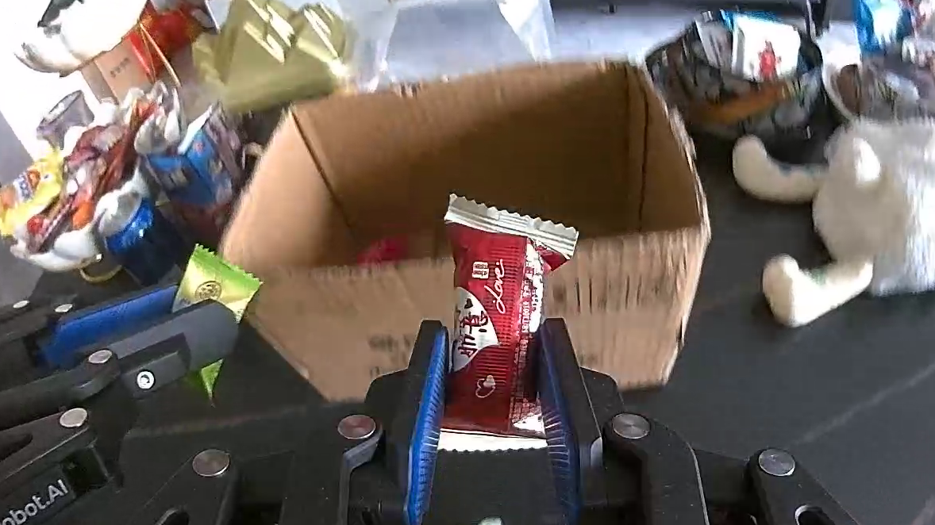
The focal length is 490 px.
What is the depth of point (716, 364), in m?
0.29
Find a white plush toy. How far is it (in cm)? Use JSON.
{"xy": [901, 230], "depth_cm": 24.9}
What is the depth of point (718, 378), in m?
0.29
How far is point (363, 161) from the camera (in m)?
0.34
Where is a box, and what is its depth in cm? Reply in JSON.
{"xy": [574, 144], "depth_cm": 32.7}
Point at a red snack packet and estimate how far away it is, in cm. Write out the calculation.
Location: (504, 255)
Endpoints: (474, 430), (513, 214)
Size in pixels = √((513 - 474)² + (430 - 214)²) = 219 px
Physical size ≈ 5.5 cm
Depth = focal length × physical size / size in pixels = 490 × 5.5 / 219 = 12.3 cm
